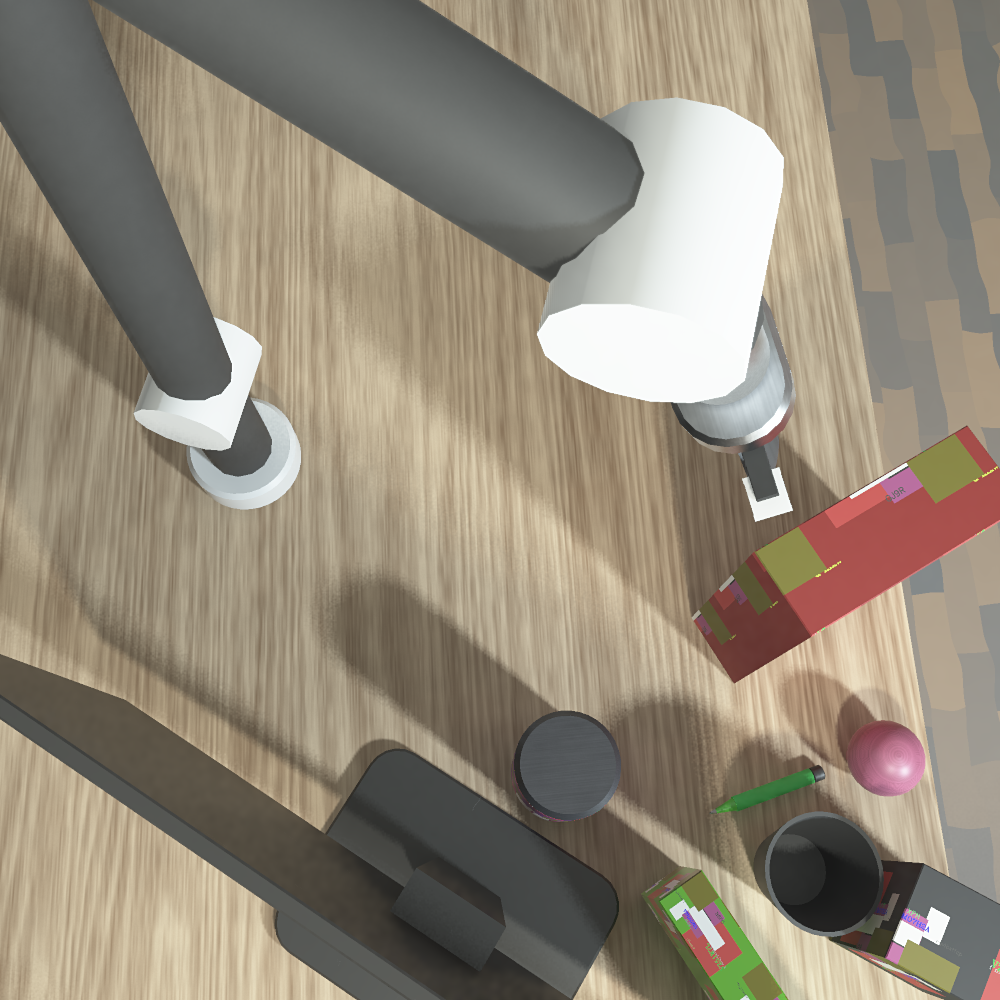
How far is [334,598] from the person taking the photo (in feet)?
2.947

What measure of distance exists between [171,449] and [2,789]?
0.299 meters

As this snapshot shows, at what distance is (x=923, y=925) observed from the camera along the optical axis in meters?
0.714

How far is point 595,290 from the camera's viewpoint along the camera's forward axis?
33.1 cm

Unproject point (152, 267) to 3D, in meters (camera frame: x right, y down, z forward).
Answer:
(-0.179, -0.120, 0.566)

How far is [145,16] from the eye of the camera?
1.071 ft

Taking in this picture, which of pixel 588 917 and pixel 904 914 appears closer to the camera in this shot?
pixel 904 914

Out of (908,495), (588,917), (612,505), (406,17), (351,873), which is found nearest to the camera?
(406,17)

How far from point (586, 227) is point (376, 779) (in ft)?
1.981

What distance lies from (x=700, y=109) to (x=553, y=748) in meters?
0.508

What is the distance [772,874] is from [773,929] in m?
0.040

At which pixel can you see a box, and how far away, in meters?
[851,553], 0.685 meters

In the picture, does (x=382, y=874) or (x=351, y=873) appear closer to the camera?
(x=351, y=873)

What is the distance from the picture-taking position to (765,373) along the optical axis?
0.485 metres

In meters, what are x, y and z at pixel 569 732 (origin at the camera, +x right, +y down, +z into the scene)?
(0.048, 0.161, 0.761)

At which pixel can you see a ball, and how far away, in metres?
[886, 758], 0.812 metres

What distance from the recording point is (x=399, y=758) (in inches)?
33.56

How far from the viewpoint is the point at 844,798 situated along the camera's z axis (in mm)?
857

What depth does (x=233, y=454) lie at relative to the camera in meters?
0.843
